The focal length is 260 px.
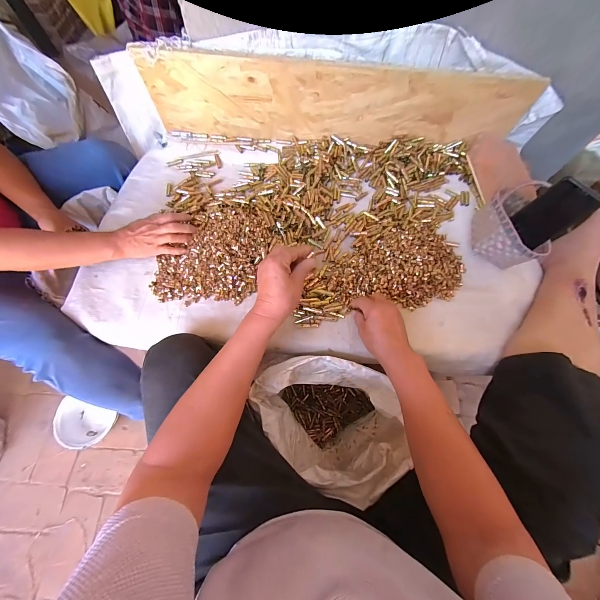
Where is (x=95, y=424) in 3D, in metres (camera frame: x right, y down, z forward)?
(-0.632, 0.384, 0.812)

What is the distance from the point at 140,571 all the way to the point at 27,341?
44.7cm

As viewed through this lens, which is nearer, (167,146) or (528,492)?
(528,492)

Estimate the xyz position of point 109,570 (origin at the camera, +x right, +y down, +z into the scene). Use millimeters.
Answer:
(-143, 204, 198)

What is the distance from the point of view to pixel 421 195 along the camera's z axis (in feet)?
2.197

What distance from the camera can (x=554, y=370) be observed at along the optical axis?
0.395m

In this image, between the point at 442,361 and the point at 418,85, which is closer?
the point at 442,361

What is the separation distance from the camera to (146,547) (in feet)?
0.702

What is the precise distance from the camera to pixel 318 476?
47.2cm

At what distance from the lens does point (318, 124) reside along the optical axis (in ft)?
2.240

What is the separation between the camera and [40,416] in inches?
31.65

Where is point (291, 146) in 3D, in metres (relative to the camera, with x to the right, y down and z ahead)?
(-0.024, -0.425, 0.724)

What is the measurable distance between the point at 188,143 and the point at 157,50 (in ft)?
0.645

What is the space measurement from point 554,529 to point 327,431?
48.3 centimetres

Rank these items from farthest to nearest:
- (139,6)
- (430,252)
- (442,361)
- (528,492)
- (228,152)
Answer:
(139,6) → (228,152) → (430,252) → (442,361) → (528,492)

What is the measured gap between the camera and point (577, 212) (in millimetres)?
456

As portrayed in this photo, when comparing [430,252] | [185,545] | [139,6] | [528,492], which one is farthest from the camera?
[139,6]

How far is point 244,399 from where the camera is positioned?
0.379m

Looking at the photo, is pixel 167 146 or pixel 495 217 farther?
pixel 167 146

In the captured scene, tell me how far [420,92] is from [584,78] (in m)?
0.348

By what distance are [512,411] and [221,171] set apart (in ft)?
2.622

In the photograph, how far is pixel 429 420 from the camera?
370 mm

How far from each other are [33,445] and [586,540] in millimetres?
1252
